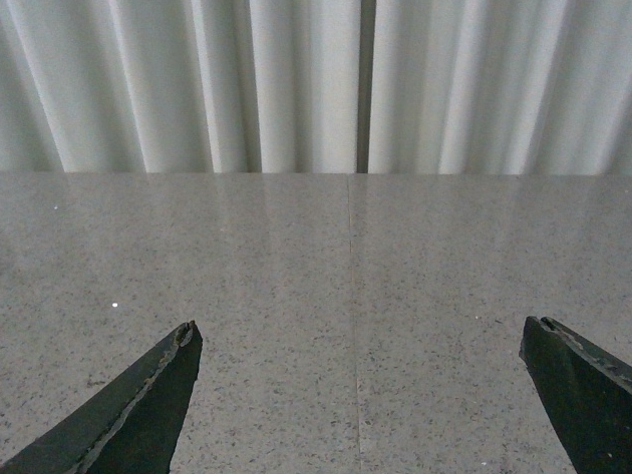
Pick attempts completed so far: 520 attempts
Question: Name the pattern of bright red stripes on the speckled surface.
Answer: The speckled surface has no red stripes; it is a plain grey-brown with small flecks.

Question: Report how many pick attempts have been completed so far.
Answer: 520 pick attempts have been completed so far.

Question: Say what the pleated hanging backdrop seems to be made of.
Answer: It seems to be made of fabric.

Question: The curtain at pixel (297, 77) or the spot at (205, 396), which one's closer? Tell me briefly.
Answer: The spot at (205, 396) is closer.

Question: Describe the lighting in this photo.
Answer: Even and fairly soft

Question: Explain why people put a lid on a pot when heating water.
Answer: A lid traps heat and steam so the water boils faster.

